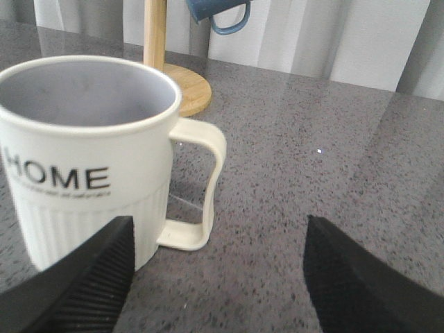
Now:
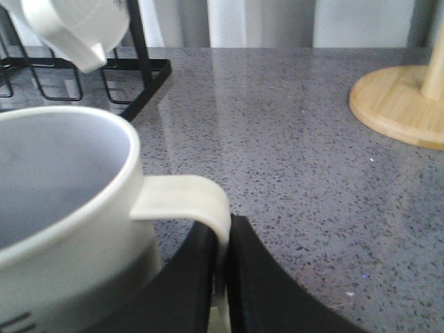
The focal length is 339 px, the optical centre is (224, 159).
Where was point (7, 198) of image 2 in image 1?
out of view
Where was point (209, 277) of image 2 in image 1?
on the gripper
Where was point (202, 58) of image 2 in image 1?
[21, 34]
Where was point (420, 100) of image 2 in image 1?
hidden
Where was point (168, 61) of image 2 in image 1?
out of view
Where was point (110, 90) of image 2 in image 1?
out of view
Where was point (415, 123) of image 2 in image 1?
hidden
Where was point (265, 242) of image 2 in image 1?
on the gripper
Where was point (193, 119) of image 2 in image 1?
out of view
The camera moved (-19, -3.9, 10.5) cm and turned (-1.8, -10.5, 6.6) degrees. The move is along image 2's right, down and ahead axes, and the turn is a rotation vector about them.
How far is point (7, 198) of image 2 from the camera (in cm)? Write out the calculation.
In image 1: out of view, so can't triangulate
Estimated depth ≈ 13.6 cm
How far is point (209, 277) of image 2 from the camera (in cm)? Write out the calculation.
In image 1: it moves with the camera, so can't triangulate
Estimated depth ≈ 8.8 cm
